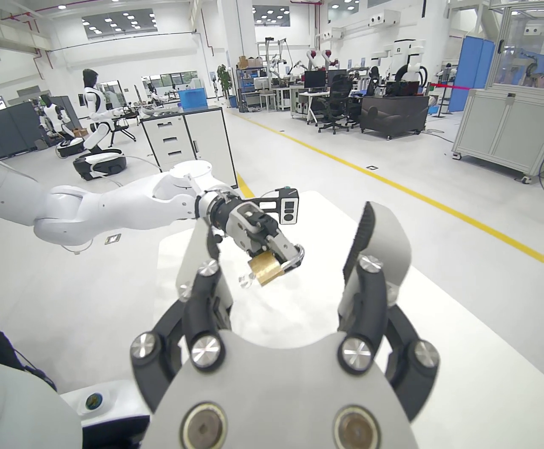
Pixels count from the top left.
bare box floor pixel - not visible
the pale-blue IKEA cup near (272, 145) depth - pale-blue IKEA cup not found
proximity winner pixel (434, 186) vs pixel (485, 295) - pixel (485, 295)
brass padlock visible - yes
